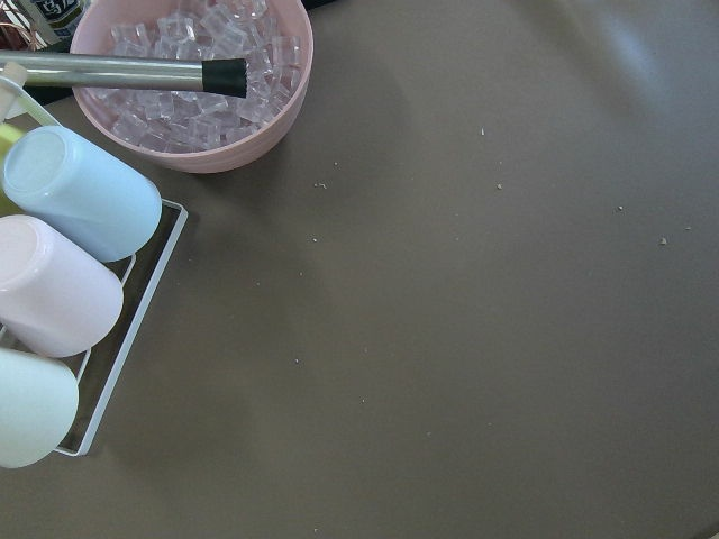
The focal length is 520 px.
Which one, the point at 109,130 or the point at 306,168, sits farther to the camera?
the point at 306,168

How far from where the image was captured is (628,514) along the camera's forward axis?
416mm

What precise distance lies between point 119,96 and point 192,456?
31.1 centimetres

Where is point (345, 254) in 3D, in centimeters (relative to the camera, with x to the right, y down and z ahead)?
(-1.3, -1.7, 47.7)

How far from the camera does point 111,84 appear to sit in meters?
0.406

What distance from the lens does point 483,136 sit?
0.508 meters

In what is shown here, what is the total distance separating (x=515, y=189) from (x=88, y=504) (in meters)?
0.458

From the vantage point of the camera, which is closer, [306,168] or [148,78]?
[148,78]

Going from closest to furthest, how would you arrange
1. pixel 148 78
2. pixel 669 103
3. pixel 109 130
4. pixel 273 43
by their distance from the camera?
pixel 148 78
pixel 109 130
pixel 273 43
pixel 669 103

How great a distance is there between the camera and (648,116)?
514 millimetres

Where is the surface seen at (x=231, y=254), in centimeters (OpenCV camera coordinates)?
(-11.7, -1.7, 47.7)

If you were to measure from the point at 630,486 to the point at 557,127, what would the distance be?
329mm

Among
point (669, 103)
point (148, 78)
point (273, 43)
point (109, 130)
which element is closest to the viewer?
point (148, 78)

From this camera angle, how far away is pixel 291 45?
470 mm

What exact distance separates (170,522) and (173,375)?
0.381ft

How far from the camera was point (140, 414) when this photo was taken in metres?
0.439

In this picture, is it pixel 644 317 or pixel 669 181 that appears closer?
pixel 644 317

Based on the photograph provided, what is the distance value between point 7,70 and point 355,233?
0.928ft

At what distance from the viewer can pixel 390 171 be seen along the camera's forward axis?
49.9cm

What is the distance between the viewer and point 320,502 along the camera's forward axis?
0.420 metres

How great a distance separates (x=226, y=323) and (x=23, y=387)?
16.7cm

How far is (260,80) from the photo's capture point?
0.473 meters

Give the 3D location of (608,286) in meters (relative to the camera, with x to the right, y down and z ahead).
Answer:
(0.222, 0.013, 0.467)
